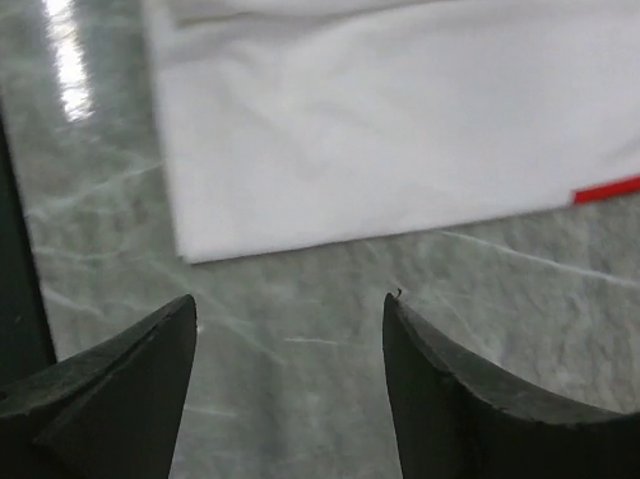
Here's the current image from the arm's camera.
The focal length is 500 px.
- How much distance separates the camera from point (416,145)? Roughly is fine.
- I'd say 0.28 metres.
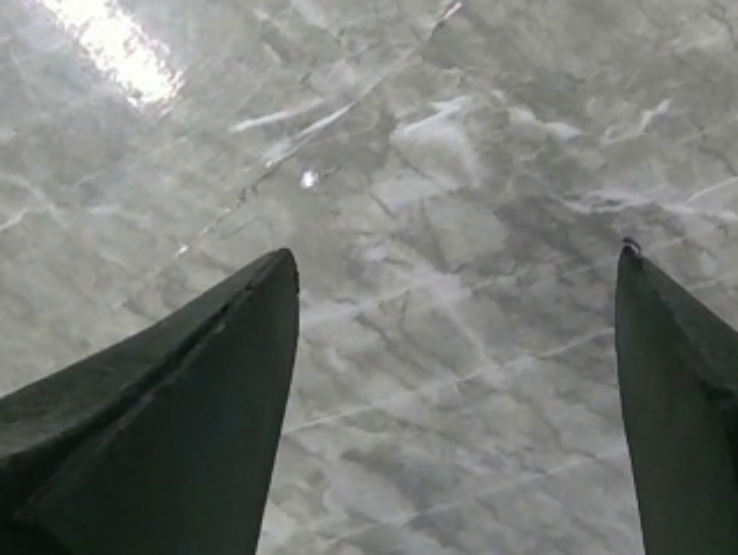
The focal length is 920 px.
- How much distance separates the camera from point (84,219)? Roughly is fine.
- I'd say 0.24 metres.
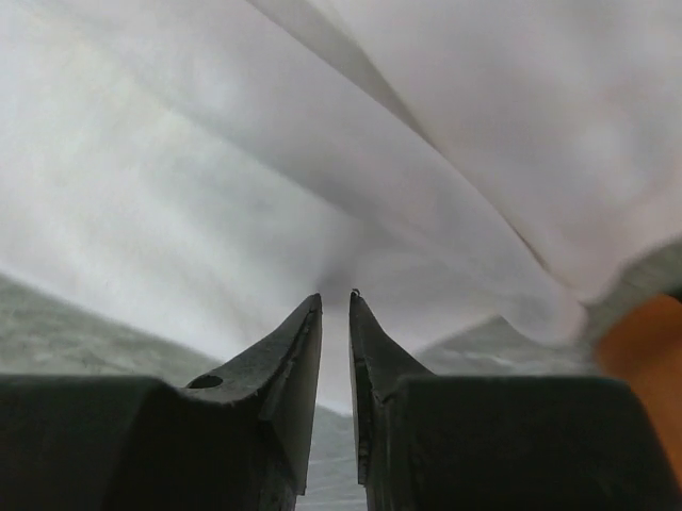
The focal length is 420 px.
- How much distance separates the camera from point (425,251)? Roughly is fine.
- I'd say 0.15 metres.
